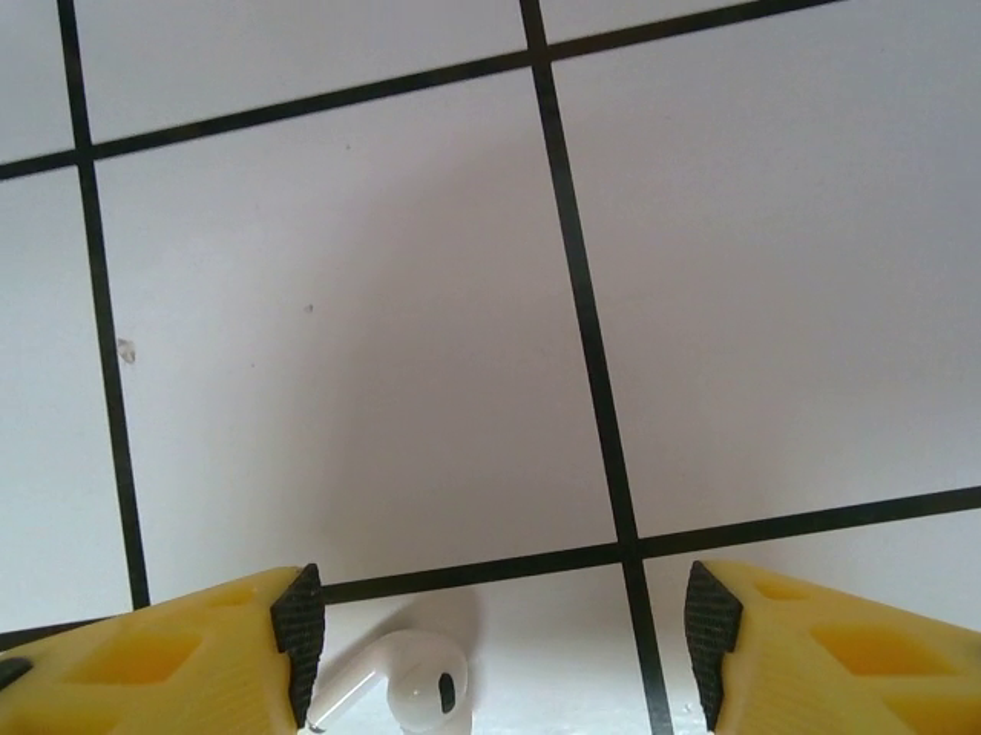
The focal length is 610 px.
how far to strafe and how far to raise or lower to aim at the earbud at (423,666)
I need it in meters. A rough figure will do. left by 0.02 / down by 0.03
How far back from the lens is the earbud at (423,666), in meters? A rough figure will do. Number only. 0.12
